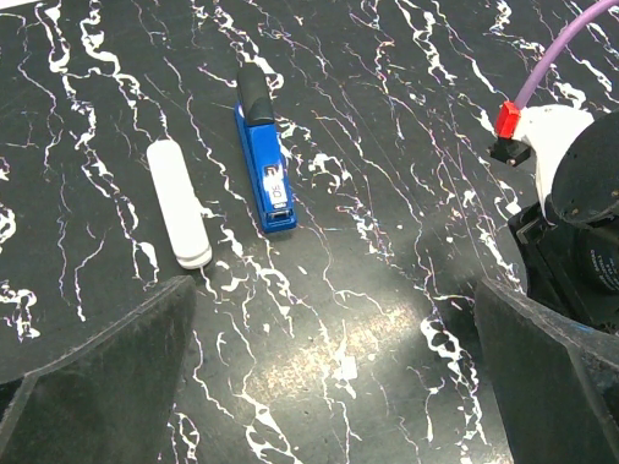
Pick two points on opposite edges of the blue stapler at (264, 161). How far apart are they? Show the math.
Physical span: about 16.1 cm
Edge pixels: (243, 65), (280, 230)
Apparent span = sqrt((280 - 243)^2 + (230 - 65)^2) = 169 px
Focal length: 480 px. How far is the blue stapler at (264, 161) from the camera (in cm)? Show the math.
Depth = focal length * physical span / apparent span = 480 * 16.1 / 169 = 45.7 cm
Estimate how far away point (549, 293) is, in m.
0.34
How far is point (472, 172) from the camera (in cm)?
49.4
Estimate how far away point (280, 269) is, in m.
0.42
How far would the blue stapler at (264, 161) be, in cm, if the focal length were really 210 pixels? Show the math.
Depth = focal length * physical span / apparent span = 210 * 16.1 / 169 = 20.0 cm
